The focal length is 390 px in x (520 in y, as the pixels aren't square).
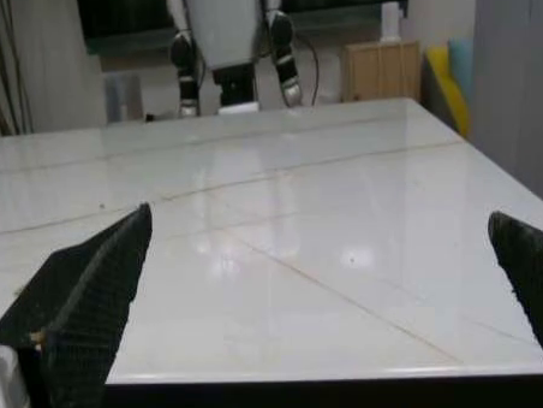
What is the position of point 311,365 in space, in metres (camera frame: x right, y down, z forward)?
(0.024, 0.073, 0.232)

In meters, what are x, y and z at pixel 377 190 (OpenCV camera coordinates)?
(0.125, -0.011, 0.452)

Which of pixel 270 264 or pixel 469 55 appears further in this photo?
pixel 469 55

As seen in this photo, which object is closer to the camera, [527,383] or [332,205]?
[527,383]

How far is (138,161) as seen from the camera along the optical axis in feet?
2.23

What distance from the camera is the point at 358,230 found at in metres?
0.37

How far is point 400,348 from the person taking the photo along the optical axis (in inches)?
9.25

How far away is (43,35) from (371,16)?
82.97 inches

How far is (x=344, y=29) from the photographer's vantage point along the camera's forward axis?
2367mm

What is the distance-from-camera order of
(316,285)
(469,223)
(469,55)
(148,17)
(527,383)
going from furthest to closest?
(148,17)
(469,55)
(469,223)
(316,285)
(527,383)

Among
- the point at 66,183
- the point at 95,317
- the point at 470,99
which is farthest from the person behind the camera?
the point at 470,99

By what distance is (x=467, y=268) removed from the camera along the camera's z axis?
29.8cm

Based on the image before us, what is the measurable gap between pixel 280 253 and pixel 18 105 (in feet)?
9.44

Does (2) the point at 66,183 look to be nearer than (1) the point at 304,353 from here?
No

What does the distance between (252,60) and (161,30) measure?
1538 mm

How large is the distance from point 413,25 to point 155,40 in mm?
1556

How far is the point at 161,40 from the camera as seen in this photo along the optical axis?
93.45 inches

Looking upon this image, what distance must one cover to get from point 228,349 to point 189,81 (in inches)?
38.12

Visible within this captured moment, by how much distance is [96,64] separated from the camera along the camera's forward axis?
2.60 m

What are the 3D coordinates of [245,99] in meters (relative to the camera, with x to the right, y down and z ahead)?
(-0.070, -0.216, 1.079)

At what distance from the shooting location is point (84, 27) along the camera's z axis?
2420 mm

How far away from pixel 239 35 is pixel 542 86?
34.10 inches

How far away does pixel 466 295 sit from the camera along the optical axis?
270 millimetres
